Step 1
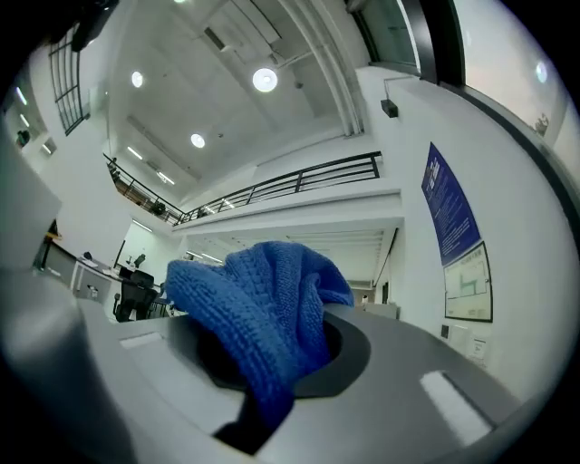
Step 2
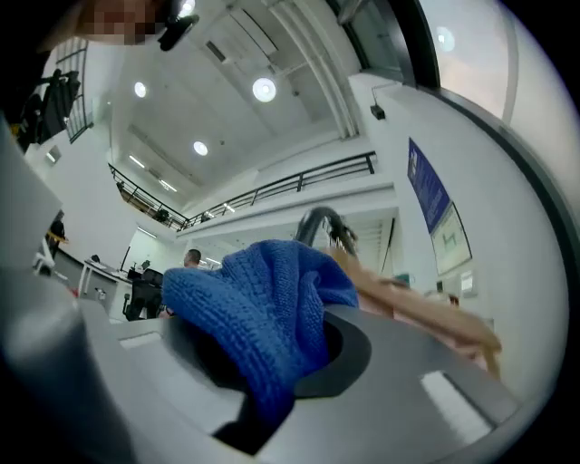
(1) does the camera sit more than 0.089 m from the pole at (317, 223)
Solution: yes
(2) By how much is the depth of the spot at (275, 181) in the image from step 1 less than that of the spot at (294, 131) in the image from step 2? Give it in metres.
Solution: 0.70 m
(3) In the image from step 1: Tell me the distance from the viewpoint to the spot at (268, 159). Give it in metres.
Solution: 3.71 m
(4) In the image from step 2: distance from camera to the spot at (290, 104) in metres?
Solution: 2.89 m
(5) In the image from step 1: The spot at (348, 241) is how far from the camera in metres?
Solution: 2.40 m
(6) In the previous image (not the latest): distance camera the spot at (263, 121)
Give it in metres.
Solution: 3.21 m
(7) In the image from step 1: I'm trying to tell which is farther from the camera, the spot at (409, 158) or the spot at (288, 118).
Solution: the spot at (288, 118)
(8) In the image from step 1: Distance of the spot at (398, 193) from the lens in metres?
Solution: 1.21 m
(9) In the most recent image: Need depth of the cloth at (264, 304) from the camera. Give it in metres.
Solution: 0.07 m
